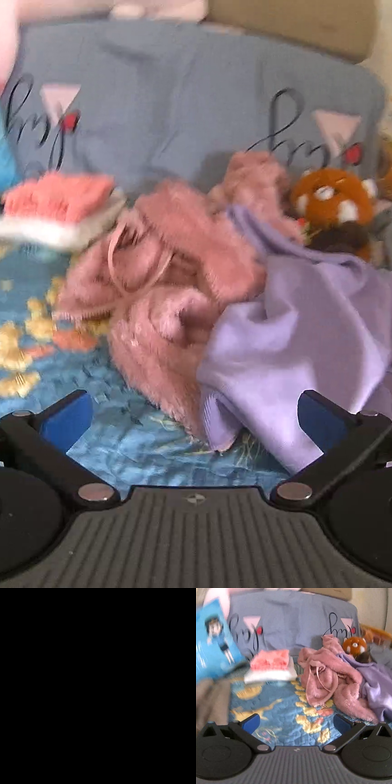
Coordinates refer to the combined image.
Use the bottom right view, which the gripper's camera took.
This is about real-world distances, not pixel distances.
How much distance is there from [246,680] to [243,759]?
39.3 centimetres

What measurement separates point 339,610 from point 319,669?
1.665 feet

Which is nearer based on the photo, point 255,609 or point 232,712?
point 232,712

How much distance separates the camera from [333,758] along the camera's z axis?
0.05 metres

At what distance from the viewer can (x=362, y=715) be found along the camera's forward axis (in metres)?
0.26

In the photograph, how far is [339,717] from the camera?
0.384ft

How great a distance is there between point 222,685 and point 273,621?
413mm

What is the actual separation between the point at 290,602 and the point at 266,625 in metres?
0.19

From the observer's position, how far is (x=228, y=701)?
333 millimetres

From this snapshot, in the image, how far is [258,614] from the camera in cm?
50.7

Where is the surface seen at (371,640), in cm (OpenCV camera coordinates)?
(52.5, -31.4, 59.7)

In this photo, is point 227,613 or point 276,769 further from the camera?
point 227,613

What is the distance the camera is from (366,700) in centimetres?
29.6

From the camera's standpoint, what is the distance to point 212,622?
0.36 m

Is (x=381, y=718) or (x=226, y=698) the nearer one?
(x=381, y=718)

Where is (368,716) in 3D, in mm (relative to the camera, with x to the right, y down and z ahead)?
(203, 84, 254)

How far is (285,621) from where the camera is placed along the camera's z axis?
0.54 m
